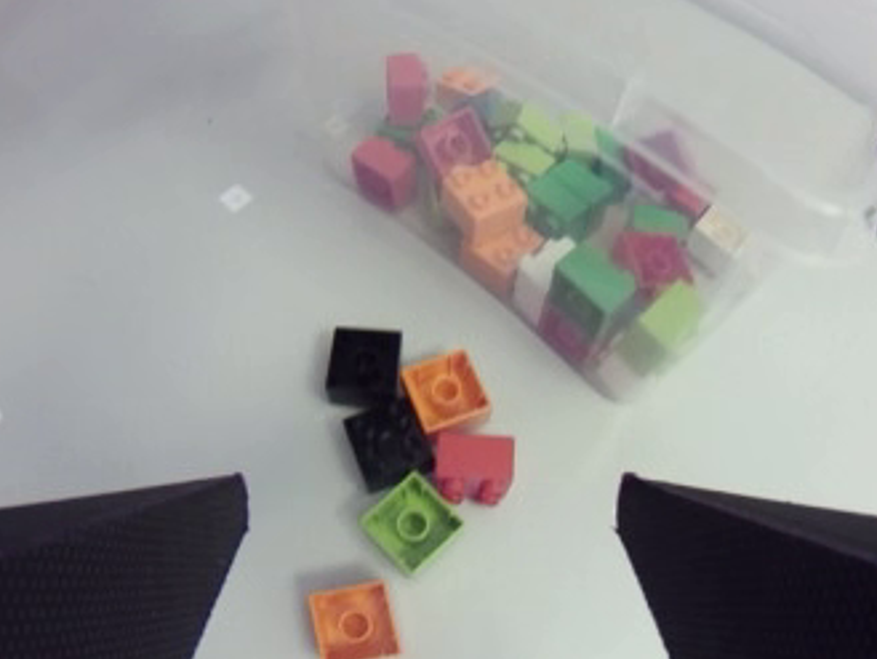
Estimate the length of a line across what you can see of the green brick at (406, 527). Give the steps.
True size ≈ 3.2 cm
Endpoints: (384, 548), (439, 497)
Apparent size = √((439 − 384)² + (548 − 497)²) = 75 px
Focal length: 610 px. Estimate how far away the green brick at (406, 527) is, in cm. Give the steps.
Distance = focal length × true size ÷ apparent size = 610 × 3.2 ÷ 75 = 26.0 cm
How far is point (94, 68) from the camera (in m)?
0.432
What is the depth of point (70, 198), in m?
0.353
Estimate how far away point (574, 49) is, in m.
0.145
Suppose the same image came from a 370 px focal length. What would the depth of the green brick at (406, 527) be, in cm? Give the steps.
Distance = focal length × true size ÷ apparent size = 370 × 3.2 ÷ 75 = 15.8 cm
